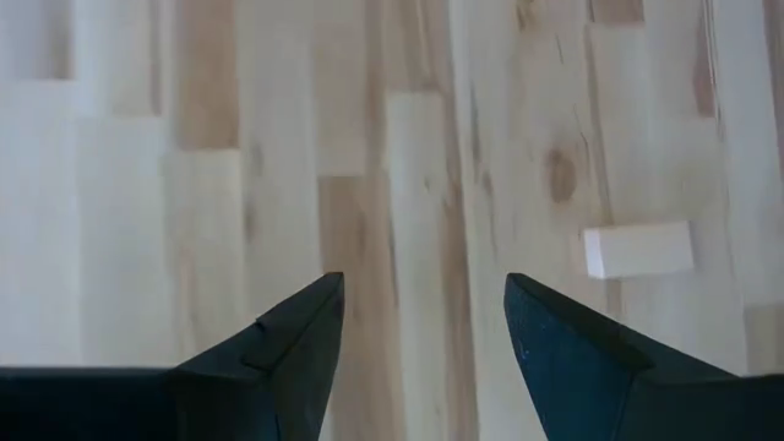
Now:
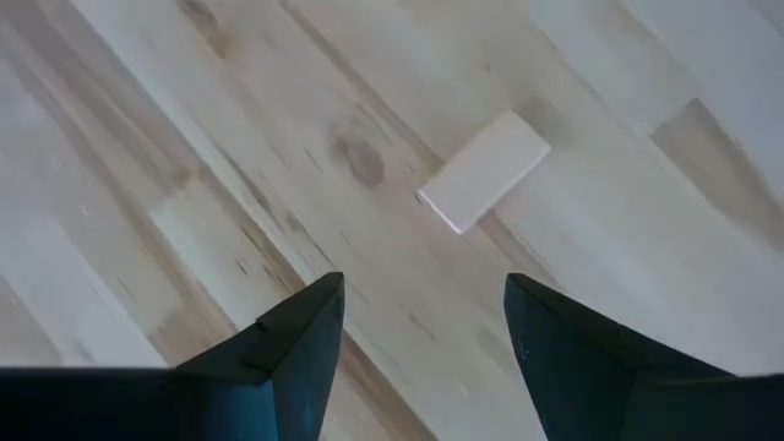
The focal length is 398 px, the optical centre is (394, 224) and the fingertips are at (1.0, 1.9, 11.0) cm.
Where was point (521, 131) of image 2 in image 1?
[679, 241]
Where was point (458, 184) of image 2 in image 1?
[614, 246]
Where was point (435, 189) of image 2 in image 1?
[596, 237]
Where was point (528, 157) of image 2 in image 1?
[673, 262]
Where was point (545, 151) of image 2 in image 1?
[688, 265]
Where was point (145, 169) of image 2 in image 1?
[406, 59]
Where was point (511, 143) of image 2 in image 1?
[665, 246]
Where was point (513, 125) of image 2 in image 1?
[676, 234]
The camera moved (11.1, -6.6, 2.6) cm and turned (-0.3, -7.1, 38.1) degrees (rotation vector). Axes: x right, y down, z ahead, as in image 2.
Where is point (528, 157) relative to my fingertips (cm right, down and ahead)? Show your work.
Same point in image 1: (673, 262)
Lens distortion: small
Corrected for the turn = (673, 262) rotated by (0.3, 7.1, -38.1) degrees = (709, 48)
Disparity in x = 709 - 528 = 181 px
Pixels from centre = 709 - 394 = 315 px
Depth = (focal length * move right - pixels from centre * move ahead) / disparity = (398 * 11.1 - 315 * 2.6) / 181 = (4417.8 - 819) / 181 = 3598.8 / 181 = 19.9 cm
Right of the camera = (x - centre x) * depth / focal length = (528 - 394) * 19.9 / 398 = 6.7 cm
Down from the camera = (y - centre y) * depth / focal length = (157 - 224) * 19.9 / 398 = -3.4 cm
Offset = (right, down, depth) - fingertips = (6.7, -3.4, 19.9) - (1.0, 1.9, 11.0) = (5.7, -5.3, 8.9) cm
Between the fingers? no
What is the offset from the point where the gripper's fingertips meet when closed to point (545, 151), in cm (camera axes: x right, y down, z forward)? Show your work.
Same point in image 1: (688, 265)
Lens distortion: small
Corrected for the turn = (688, 265) rotated by (0.3, 7.1, -38.1) degrees = (726, 40)
Disparity in x = 726 - 545 = 181 px
Pixels from centre = 726 - 394 = 332 px
Depth = (focal length * move right - pixels from centre * move ahead) / disparity = (398 * 11.1 - 332 * 2.6) / 181 = (4417.8 - 863.2) / 181 = 3554.6 / 181 = 19.6 cm
Right of the camera = (x - centre x) * depth / focal length = (545 - 394) * 19.6 / 398 = 7.4 cm
Down from the camera = (y - centre y) * depth / focal length = (151 - 224) * 19.6 / 398 = -3.6 cm
Offset = (right, down, depth) - fingertips = (7.4, -3.6, 19.6) - (1.0, 1.9, 11.0) = (6.4, -5.5, 8.6) cm
Between the fingers? no
